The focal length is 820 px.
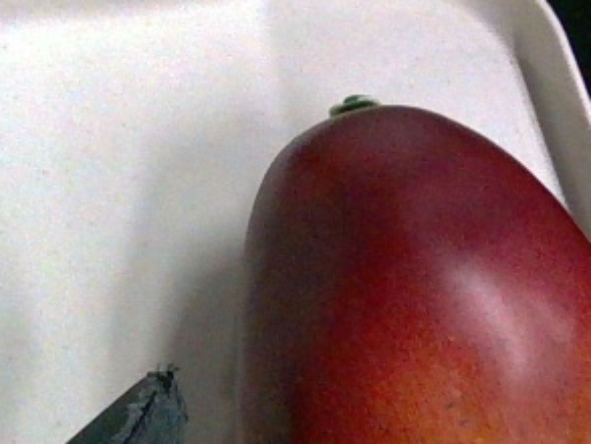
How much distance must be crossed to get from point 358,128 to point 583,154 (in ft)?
0.212

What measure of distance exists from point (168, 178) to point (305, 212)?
6.2cm

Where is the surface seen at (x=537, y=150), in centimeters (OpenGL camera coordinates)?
(5.5, 1.6, -17.7)

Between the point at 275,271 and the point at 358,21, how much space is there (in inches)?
3.54

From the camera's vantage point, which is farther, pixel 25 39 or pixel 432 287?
pixel 25 39

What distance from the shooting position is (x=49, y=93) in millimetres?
180

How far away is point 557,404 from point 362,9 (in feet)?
0.374

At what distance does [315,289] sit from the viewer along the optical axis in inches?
4.36

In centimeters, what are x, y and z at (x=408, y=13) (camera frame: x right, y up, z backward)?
(2.7, 4.9, -18.8)

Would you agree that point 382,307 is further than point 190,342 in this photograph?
No

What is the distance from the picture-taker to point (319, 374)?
0.105 metres

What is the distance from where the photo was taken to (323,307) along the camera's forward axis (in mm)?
109

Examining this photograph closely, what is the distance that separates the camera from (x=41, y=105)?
179 mm

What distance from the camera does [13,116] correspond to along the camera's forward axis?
178 millimetres

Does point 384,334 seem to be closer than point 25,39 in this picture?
Yes

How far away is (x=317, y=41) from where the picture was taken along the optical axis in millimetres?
185

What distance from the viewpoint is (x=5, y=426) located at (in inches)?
6.22

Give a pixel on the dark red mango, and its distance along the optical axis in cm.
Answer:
(446, 400), 10.1 cm
